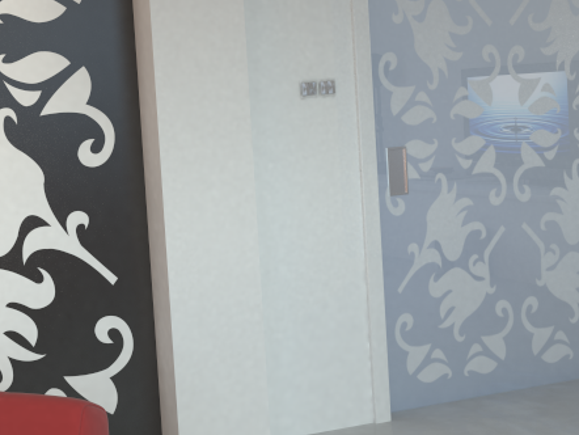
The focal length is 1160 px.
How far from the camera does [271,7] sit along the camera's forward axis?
16.1 feet

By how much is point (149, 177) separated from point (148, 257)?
0.34 meters

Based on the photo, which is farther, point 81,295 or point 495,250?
point 495,250

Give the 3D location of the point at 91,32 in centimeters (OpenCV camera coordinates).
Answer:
(-79, -74, 457)

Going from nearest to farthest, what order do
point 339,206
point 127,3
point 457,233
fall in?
point 127,3 < point 339,206 < point 457,233

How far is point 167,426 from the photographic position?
15.6 feet

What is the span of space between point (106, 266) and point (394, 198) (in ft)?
4.67

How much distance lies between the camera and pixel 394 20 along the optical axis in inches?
209

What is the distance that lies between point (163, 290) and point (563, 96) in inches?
90.1

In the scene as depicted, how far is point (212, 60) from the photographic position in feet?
15.1

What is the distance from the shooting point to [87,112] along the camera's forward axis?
181 inches

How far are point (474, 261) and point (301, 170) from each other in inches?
41.4

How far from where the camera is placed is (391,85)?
5.31m

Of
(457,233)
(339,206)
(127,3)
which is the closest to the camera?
(127,3)

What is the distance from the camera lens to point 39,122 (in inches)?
177

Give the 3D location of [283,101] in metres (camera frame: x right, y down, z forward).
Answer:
(-0.03, -0.50, 4.98)

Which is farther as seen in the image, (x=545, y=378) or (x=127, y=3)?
(x=545, y=378)

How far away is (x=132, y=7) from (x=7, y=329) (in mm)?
1386

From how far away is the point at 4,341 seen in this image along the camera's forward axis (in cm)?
451

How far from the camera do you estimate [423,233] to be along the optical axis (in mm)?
5442

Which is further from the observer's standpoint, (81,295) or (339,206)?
(339,206)

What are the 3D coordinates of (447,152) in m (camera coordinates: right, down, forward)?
(0.72, -0.30, 5.47)

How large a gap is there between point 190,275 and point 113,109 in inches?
29.1
